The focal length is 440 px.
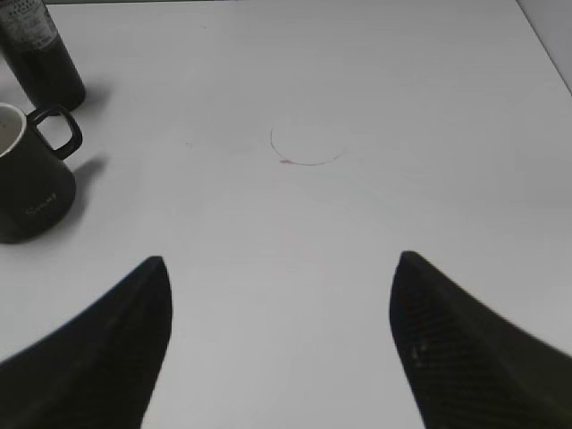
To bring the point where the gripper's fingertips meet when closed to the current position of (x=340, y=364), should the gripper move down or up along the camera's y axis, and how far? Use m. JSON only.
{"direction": "down", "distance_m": 0.092}

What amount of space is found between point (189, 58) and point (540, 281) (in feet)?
1.454

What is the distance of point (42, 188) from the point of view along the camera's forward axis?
363 millimetres

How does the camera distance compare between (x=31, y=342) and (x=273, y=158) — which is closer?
(x=31, y=342)

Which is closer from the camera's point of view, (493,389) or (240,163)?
(493,389)

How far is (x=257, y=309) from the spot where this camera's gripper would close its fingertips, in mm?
227

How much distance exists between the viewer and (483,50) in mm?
529

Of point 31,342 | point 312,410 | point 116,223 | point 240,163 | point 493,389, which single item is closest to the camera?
point 493,389

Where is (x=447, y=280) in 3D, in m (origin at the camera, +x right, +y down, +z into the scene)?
(0.037, 0.019, 0.102)

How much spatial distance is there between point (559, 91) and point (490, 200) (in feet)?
0.601

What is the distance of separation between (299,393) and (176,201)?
201mm

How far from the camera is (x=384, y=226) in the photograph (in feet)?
1.250

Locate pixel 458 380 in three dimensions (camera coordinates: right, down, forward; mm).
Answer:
(32, 34, 83)

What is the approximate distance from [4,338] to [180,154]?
21.4cm

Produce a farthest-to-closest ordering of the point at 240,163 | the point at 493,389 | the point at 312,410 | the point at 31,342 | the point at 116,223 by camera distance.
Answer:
the point at 240,163
the point at 116,223
the point at 31,342
the point at 312,410
the point at 493,389

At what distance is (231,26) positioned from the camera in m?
0.586

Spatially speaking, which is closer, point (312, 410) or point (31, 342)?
point (312, 410)

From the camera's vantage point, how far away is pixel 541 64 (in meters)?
0.508

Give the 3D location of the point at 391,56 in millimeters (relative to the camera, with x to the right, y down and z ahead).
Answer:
(125, -170, 530)

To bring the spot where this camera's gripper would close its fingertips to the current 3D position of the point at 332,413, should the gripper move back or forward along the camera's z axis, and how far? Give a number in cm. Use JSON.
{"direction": "forward", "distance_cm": 17.3}

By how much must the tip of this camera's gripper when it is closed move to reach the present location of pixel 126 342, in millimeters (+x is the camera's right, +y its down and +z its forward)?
(-31, 4, -32)

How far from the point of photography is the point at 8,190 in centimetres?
33.5

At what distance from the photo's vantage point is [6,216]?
349 millimetres

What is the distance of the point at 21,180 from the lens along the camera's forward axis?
13.48 inches

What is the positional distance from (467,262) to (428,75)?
24.3 centimetres

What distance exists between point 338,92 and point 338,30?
12.4 centimetres

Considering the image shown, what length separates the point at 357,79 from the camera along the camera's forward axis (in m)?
0.505
